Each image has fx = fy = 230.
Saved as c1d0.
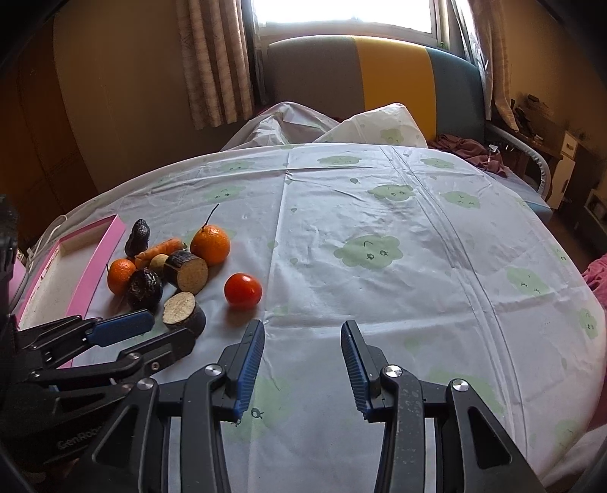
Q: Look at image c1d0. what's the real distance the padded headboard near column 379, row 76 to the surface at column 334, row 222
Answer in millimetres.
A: 960 mm
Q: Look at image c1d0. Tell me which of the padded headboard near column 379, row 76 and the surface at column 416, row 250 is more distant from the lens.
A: The padded headboard near column 379, row 76
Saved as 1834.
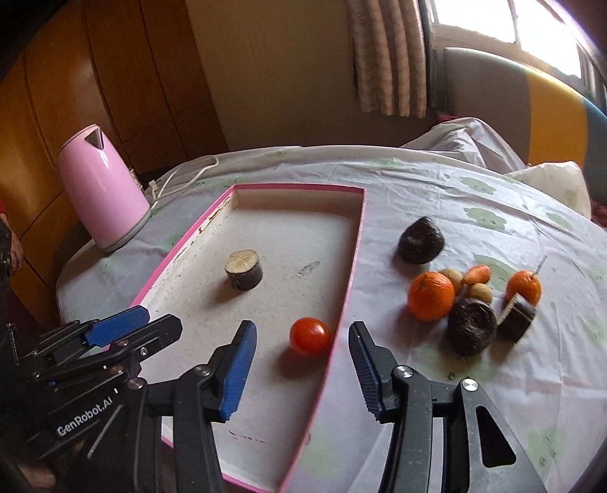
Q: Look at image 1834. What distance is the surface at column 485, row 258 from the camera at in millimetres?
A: 197 mm
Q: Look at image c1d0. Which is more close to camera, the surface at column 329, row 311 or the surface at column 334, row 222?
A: The surface at column 329, row 311
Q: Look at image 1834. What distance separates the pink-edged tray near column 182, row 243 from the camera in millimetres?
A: 244 mm
